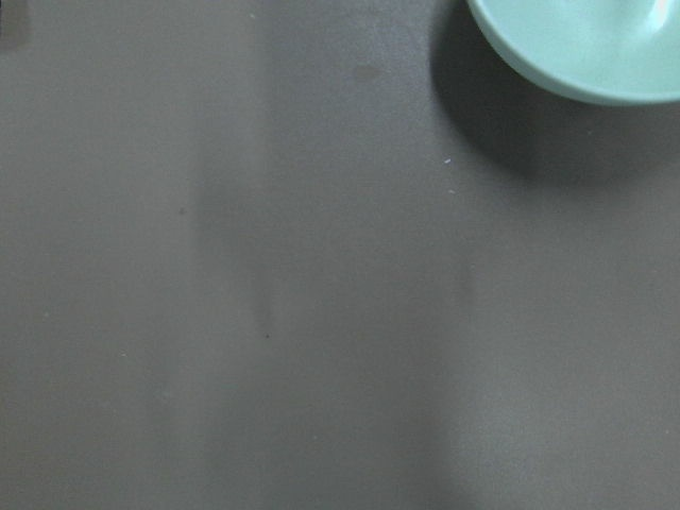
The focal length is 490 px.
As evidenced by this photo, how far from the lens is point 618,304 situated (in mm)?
222

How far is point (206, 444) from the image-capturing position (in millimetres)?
248

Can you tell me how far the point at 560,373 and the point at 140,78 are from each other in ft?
0.811

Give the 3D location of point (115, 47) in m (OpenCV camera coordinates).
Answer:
(-0.113, -0.103, 0.246)

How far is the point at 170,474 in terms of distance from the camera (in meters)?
0.251

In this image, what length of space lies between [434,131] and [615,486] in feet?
0.604

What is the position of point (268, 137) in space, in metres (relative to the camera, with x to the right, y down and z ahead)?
(-0.035, -0.056, 0.238)

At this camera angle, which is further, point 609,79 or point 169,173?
point 169,173

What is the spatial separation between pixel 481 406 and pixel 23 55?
289mm

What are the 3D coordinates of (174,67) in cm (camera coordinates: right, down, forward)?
(-8.2, -9.2, 24.2)

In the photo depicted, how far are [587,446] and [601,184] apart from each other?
0.121 meters

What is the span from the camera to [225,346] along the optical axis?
0.804 ft

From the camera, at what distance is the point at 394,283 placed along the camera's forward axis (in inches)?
9.20

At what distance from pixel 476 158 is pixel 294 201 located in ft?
0.288

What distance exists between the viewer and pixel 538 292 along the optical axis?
0.226m

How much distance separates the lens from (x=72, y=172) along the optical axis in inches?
9.89

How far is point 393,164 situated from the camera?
232mm

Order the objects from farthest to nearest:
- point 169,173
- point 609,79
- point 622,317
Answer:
point 169,173 → point 622,317 → point 609,79

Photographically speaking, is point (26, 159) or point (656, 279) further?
point (26, 159)

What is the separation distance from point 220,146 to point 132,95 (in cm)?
5.3

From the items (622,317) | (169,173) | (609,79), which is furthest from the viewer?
(169,173)

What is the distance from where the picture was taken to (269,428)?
24.4cm
